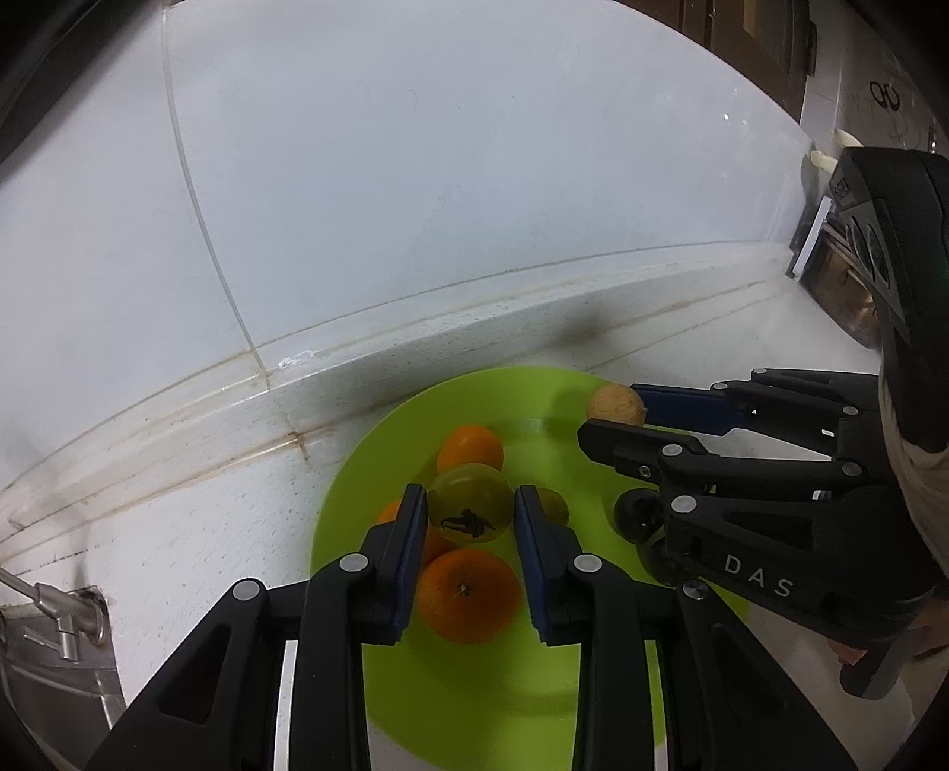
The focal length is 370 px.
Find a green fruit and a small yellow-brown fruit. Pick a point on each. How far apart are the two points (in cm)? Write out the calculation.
Green fruit: at (469, 499), depth ≈ 10.9 cm
Small yellow-brown fruit: at (614, 402), depth ≈ 15.7 cm
Gap in the image plane ≈ 7.2 cm
Depth gap = 15.7 - 10.9 = 4.8 cm
Total distance = sqrt(gap in the image plane^2 + depth gap^2) = sqrt(7.2^2 + 4.8^2) = 8.7 cm
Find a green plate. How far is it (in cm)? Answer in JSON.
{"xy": [496, 705], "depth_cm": 11.2}
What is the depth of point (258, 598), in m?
0.06
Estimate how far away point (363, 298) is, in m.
0.18
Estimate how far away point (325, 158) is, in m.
0.12
